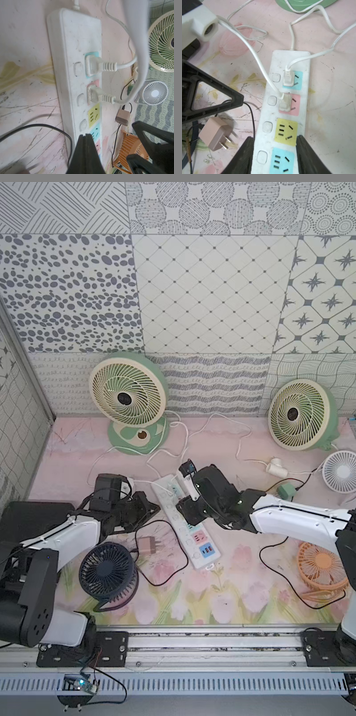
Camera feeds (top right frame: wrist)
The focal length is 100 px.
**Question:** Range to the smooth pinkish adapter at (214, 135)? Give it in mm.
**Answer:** 181 millimeters

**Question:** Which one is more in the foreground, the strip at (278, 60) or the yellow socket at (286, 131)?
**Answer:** the yellow socket

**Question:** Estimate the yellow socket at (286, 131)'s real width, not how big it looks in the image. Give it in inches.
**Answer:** 1.3 inches

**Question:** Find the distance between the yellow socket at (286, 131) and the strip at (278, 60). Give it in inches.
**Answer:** 5.0 inches

